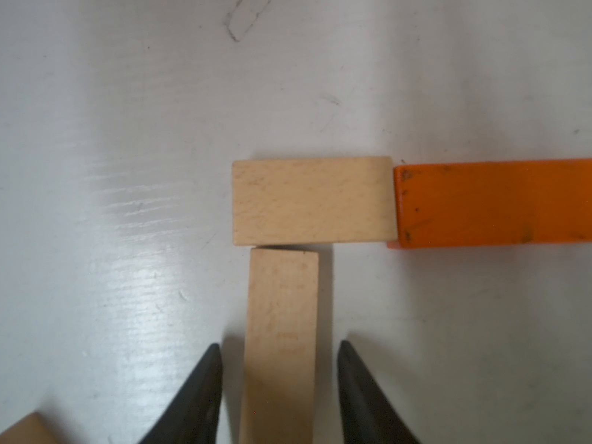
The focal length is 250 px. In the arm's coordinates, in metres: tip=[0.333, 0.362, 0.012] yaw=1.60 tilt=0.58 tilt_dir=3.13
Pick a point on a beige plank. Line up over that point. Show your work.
Beige plank: pixel (282, 299)
Spot straight below the gripper: (273, 360)
Gap right in the image ≈ 0.004 m
Gap up in the image ≈ 0.023 m
Image right, in the arm's axes = (cos(yaw), sin(yaw)) = (cos(1.60), sin(1.60)) = (-0.029, 1.000)
Image up, in the arm's axes = (-sin(yaw), cos(yaw)) = (-1.000, -0.029)
Move = gap right × image right + gap up × image up = 0.004 × (-0.029, 1.000) + 0.023 × (-1.000, -0.029) = (-0.023, 0.003) m
Target = tip + move = (0.333, 0.362) + (-0.023, 0.003) = (0.310, 0.365) m
Distance to move = √((-0.023)² + 0.003²) = 0.023 m
Lined up before moving (within 0.02 m)? 0.023 ≥ 0.02, so no
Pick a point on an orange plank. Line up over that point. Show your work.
Orange plank: pixel (504, 203)
Spot straight below the gripper: (273, 360)
Gap right in the image ≈ 0.084 m
Gap up in the image ≈ 0.056 m
Image right, in the arm's axes = (cos(yaw), sin(yaw)) = (cos(1.60), sin(1.60)) = (-0.029, 1.000)
Image up, in the arm's axes = (-sin(yaw), cos(yaw)) = (-1.000, -0.029)
Move = gap right × image right + gap up × image up = 0.084 × (-0.029, 1.000) + 0.056 × (-1.000, -0.029) = (-0.058, 0.082) m
Target = tip + move = (0.333, 0.362) + (-0.058, 0.082) = (0.275, 0.444) m
Distance to move = √((-0.058)² + 0.082²) = 0.100 m
Lined up before moving (within 0.02 m)? 0.100 ≥ 0.02, so no
